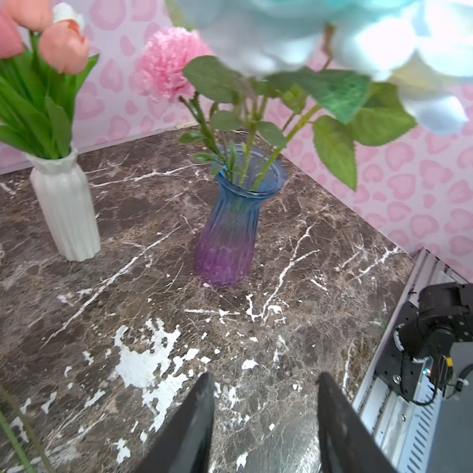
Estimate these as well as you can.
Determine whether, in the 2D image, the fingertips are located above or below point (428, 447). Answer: above
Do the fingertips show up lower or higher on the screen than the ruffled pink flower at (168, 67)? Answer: lower
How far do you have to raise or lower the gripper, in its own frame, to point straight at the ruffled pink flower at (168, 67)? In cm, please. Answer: 10 cm up
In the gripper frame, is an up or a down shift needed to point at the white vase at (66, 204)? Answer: down
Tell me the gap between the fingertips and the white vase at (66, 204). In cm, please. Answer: about 38 cm
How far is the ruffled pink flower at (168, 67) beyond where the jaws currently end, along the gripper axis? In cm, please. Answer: about 17 cm
